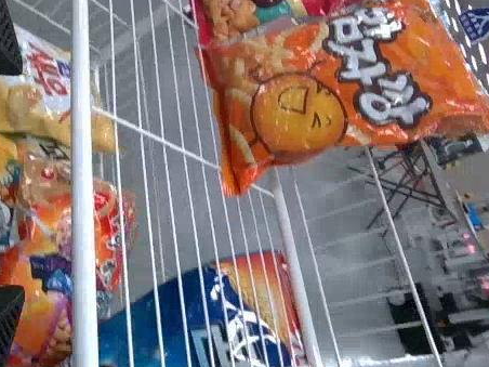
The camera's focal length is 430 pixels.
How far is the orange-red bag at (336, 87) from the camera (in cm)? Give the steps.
Actual span ~ 20.8 cm
Edges: (217, 117), (462, 57)
Span in the image = sqrt((462 - 217)**2 + (117 - 57)**2) = 252 px
Depth = focal length * actual span / span in the image = 430 * 20.8 / 252 = 35.5 cm
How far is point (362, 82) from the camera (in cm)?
35.1
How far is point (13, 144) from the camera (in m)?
0.471
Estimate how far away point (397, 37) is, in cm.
36.1
